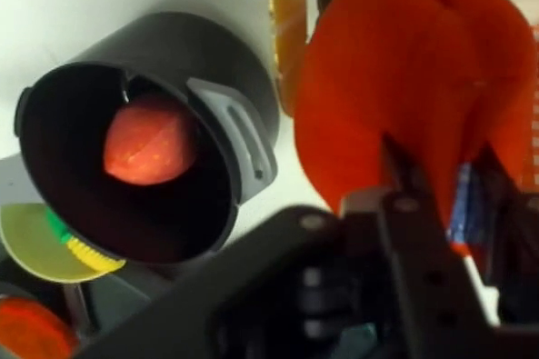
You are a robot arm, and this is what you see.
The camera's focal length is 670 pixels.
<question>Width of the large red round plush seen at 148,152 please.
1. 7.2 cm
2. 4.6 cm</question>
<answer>2</answer>
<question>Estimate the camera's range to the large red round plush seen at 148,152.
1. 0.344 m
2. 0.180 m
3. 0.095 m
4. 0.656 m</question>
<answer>1</answer>
